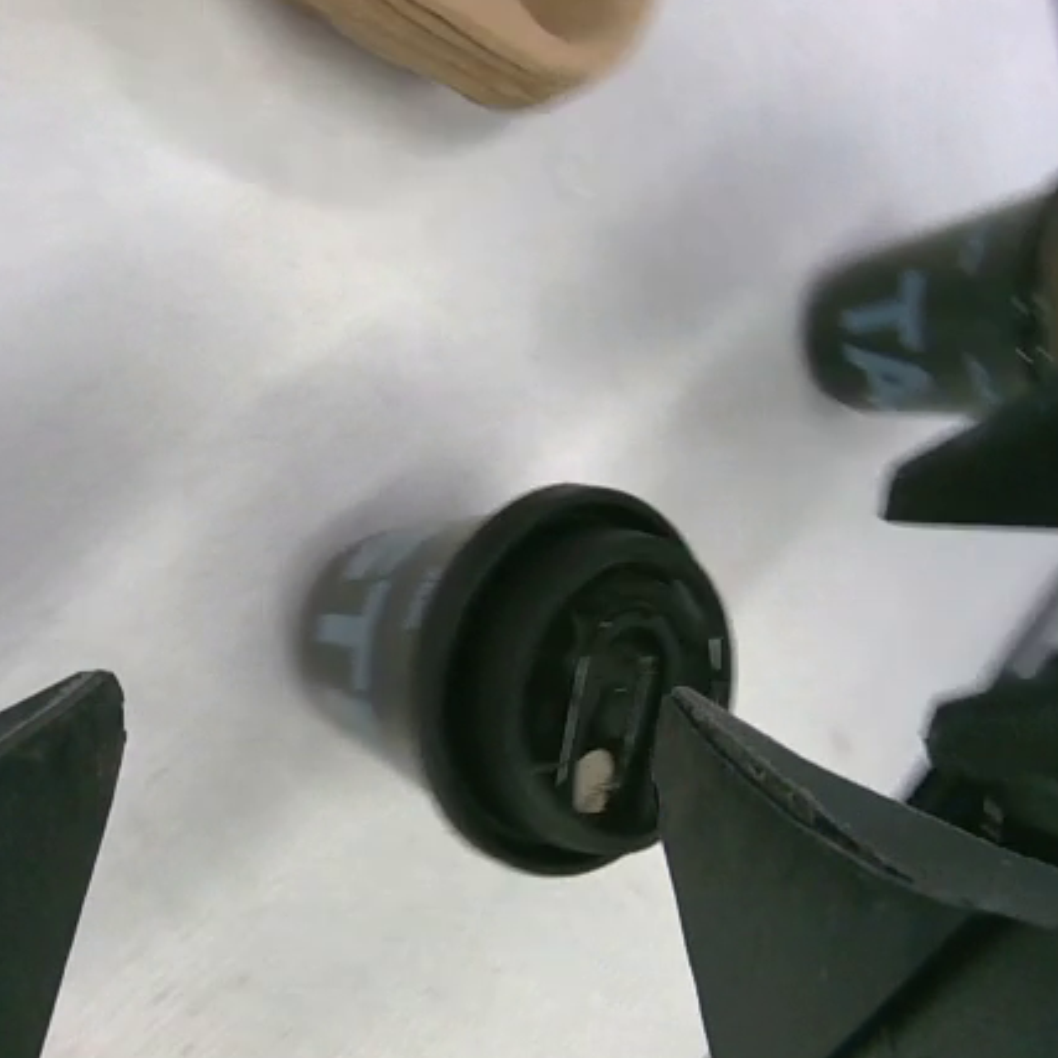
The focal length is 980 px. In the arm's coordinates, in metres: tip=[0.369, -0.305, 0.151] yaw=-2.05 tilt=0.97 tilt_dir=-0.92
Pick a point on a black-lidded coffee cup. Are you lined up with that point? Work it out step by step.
Black-lidded coffee cup: pixel (501, 652)
Where the gripper would land if lowered vertically: (135, 632)
Error right in the image ≈ 0.050 m
Error up in the image ≈ 0.001 m
Image right, in the arm's axes = (cos(yaw), sin(yaw)) = (cos(-2.05), sin(-2.05)) = (-0.461, -0.887)
Image up, in the arm's axes = (-sin(yaw), cos(yaw)) = (0.887, -0.461)
Move = error right · image right + error up · image up = 0.050 · (-0.461, -0.887) + 0.001 · (0.887, -0.461) = (-0.022, -0.045) m
New position = tip + move = (0.369, -0.305) + (-0.022, -0.045) = (0.347, -0.350) m
Distance to move = √((-0.022)² + (-0.045)²) = 0.050 m
Lined up (within 0.02 m)? 0.050 ≥ 0.02, so no
